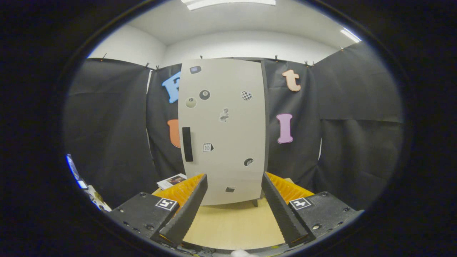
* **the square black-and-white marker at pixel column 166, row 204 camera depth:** 6 cm
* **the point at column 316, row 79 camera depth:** 86 cm
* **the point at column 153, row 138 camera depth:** 102 cm
